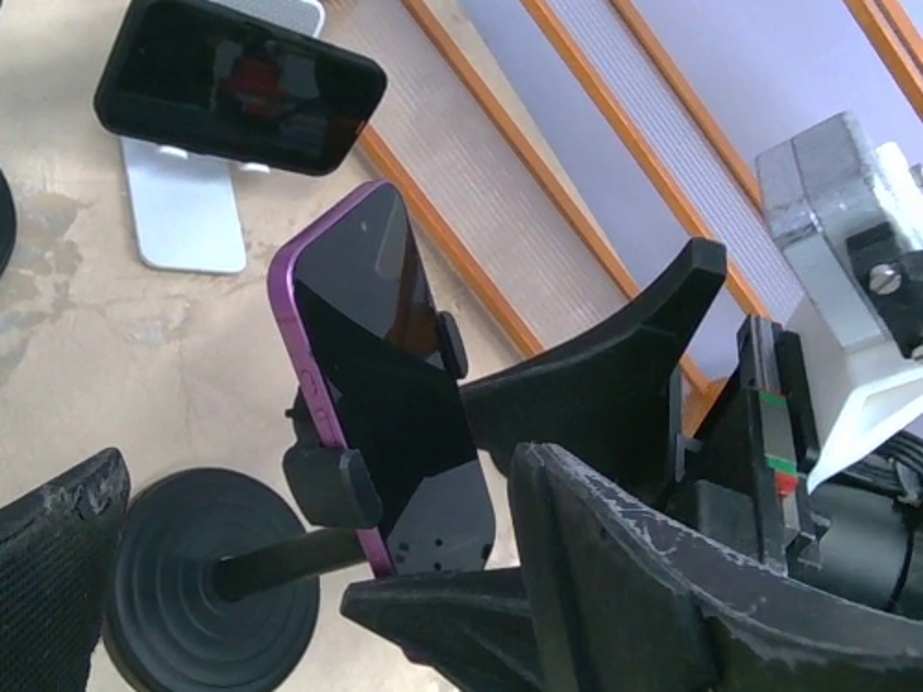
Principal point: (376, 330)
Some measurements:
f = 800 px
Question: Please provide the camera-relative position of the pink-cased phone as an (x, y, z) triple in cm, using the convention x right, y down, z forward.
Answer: (-2.4, -1.4, 20.0)

